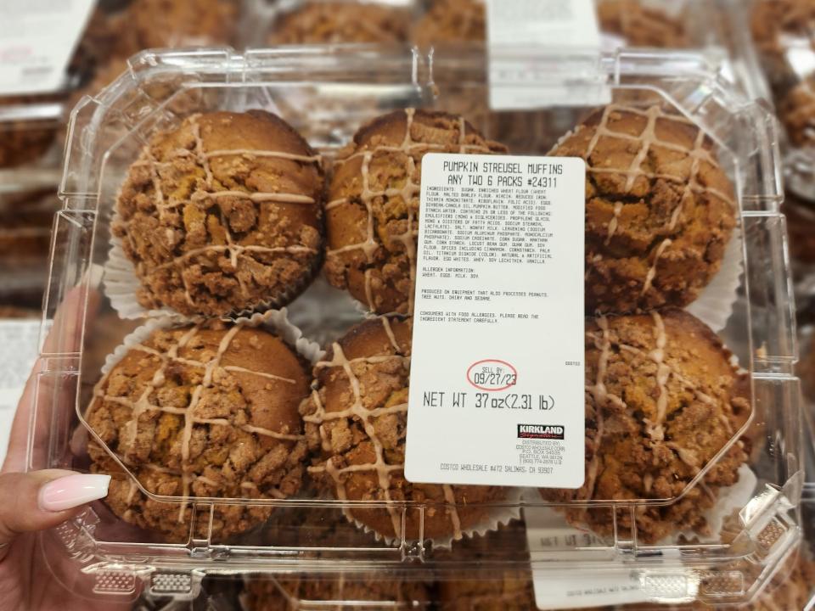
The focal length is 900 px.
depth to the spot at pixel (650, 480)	35 centimetres
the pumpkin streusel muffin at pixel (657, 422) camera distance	35 centimetres
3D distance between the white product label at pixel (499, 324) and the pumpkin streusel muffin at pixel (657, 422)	7 centimetres
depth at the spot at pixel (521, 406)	36 centimetres
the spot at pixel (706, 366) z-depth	36 centimetres
